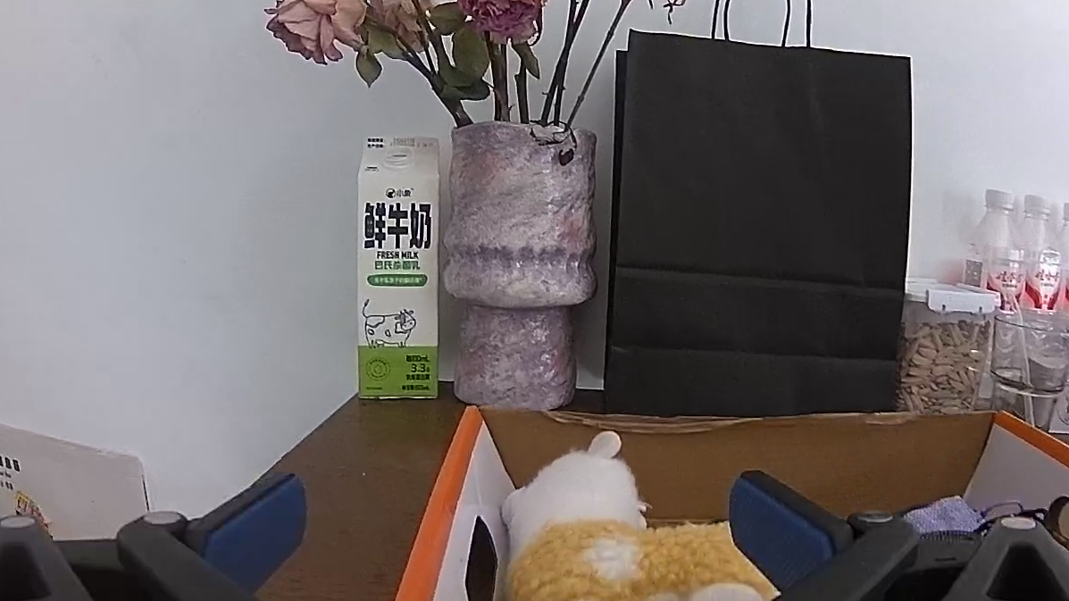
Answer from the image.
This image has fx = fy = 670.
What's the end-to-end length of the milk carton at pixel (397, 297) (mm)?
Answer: 230 mm
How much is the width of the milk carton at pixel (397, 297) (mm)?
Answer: 69 mm
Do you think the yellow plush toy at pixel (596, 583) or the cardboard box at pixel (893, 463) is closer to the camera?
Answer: The yellow plush toy
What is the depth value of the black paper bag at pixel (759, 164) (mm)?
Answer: 509 mm
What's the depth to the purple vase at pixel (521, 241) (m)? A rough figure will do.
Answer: 0.52 m
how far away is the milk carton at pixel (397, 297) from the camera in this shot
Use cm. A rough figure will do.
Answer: 57 cm
